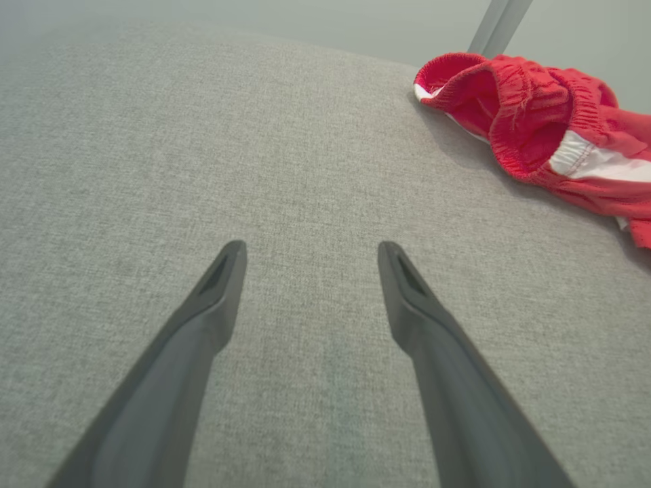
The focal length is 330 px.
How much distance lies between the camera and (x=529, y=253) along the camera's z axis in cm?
19.2

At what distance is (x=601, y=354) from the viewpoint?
164 millimetres

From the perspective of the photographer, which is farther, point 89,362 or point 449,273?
point 449,273

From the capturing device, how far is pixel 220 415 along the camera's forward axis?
0.382 ft

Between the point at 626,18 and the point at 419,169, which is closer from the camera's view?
the point at 419,169

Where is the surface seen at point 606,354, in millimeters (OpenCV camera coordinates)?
(136, 53, 165)

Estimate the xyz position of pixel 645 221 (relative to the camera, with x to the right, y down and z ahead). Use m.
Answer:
(0.195, -0.014, 0.205)

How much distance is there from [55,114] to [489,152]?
0.982ft

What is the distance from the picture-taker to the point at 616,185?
20.2 cm

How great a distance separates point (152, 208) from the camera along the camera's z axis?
6.25 inches

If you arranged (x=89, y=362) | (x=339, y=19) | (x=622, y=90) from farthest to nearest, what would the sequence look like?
(x=622, y=90) > (x=339, y=19) > (x=89, y=362)

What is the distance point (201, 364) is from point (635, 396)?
19.5 cm

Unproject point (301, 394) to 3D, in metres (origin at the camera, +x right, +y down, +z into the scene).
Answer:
(-0.009, 0.057, 0.126)

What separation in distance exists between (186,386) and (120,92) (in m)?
0.23

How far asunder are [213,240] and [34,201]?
91 mm

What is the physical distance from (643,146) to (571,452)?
197mm

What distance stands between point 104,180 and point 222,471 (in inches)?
5.79

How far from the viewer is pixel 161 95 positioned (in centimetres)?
22.0

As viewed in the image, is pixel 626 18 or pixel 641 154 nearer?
pixel 641 154

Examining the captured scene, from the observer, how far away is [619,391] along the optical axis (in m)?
0.16

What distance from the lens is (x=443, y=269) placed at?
17.3cm

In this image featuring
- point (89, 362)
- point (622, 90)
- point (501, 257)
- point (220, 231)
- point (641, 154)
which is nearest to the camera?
point (89, 362)

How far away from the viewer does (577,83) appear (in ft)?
0.64
